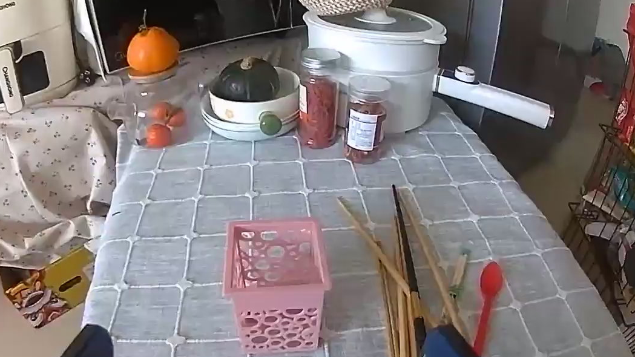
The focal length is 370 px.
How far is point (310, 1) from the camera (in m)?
0.492
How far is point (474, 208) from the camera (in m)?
0.441
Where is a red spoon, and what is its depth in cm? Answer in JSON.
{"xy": [490, 281], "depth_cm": 34.9}
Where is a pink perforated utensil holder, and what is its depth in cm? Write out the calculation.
Pixel: (275, 264)
Opposite edges: (273, 221), (280, 351)
Size in pixels = √((280 − 273)² + (351 − 221)²) = 130 px
Physical size ≈ 11.4 cm
Distance = focal length × physical size ÷ size in pixels = 370 × 11.4 ÷ 130 = 32.4 cm
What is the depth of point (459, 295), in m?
0.350
